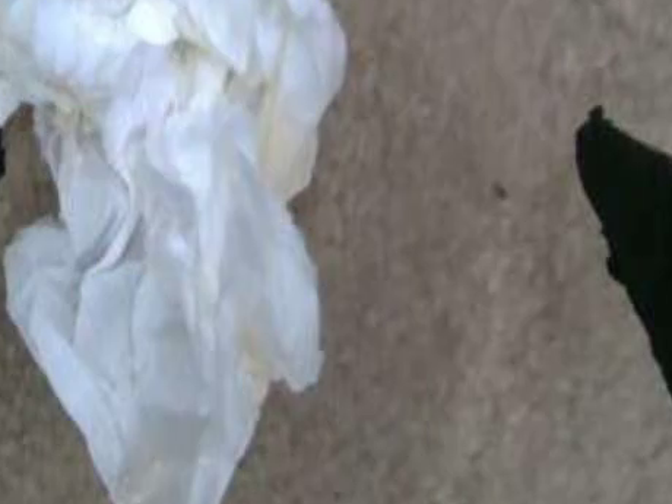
Prompt: What distance is the spot at pixel <481, 462> from the camera at? (in centimeters) Answer in JSON.
Response: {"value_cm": 15.0}

Prompt: What's the 3D distance the spot at pixel <431, 238> to the spot at pixel <363, 459>? (in centimeters) Answer in JSON.
Response: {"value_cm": 3.5}

Prompt: Less than 20 cm from the camera: is that where the spot at pixel <431, 238> is? Answer in JSON.
Response: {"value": true}

